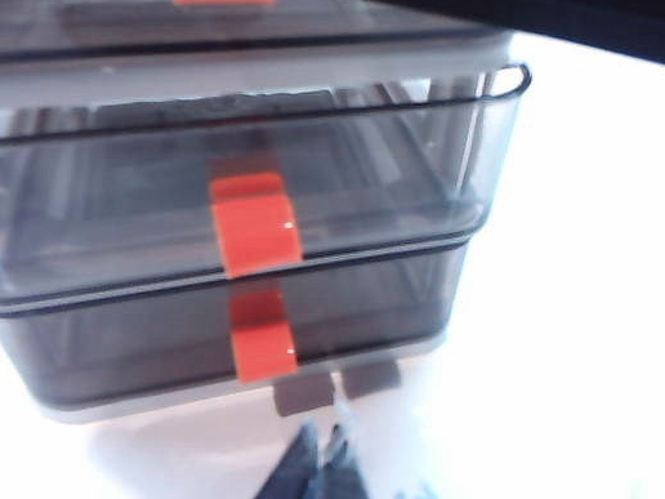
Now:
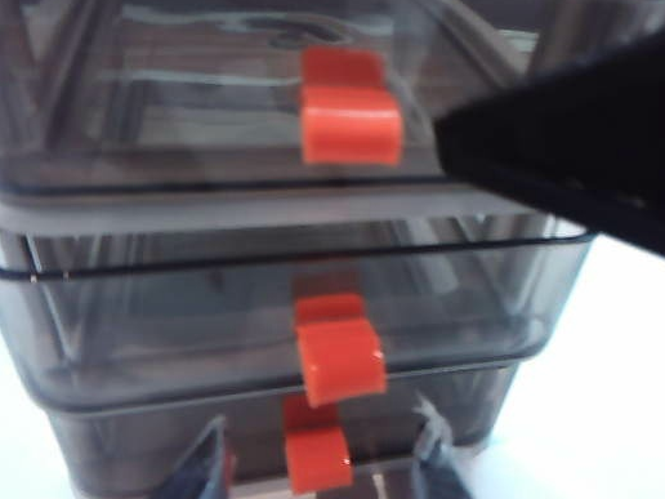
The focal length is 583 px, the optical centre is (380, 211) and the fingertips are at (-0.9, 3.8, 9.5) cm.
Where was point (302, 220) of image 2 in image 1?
[209, 89]
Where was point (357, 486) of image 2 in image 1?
[313, 382]
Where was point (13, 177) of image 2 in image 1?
out of view
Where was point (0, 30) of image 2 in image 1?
out of view
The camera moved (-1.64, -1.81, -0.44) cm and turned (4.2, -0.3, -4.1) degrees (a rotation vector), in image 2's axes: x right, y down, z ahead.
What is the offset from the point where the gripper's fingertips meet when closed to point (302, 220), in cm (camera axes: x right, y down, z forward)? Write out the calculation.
Same point in image 1: (209, 89)
Lens distortion: small
With the camera's turn undone = (209, 89) rotated by (-4.2, 0.3, 4.1) degrees = (222, 122)
Disparity in y = 122 - 220 = -98 px
Pixels from centre = 122 - 211 = -89 px
Depth = (focal length * move down - pixels from centre * move ahead) / disparity = (583 * (-1.81) - (-89) * (-0.44)) / (-98) = (-1055.23 - 39.16) / (-98) = -1094.39 / (-98) = 11.2 cm
Right of the camera = (x - centre x) * depth / focal length = (302 - 380) * 11.2 / 583 = -1.5 cm
Down from the camera = (y - centre y) * depth / focal length = (220 - 211) * 11.2 / 583 = 0.2 cm
Offset = (right, down, depth) - fingertips = (-1.5, 0.2, 11.2) - (-0.9, 3.8, 9.5) = (-0.6, -3.6, 1.7) cm
Between the fingers? no
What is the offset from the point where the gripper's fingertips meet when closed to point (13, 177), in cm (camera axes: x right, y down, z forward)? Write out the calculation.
Same point in image 1: out of view, so can't triangulate
Depth by eye ≈ 9.6 cm
Right of the camera = (x - centre x) * depth / focal length = (13 - 380) * 9.6 / 583 = -6.0 cm
Down from the camera = (y - centre y) * depth / focal length = (177 - 211) * 9.6 / 583 = -0.6 cm
Offset = (right, down, depth) - fingertips = (-6.0, -0.6, 9.6) - (-0.9, 3.8, 9.5) = (-5.1, -4.4, 0.1) cm
Between the fingers? no
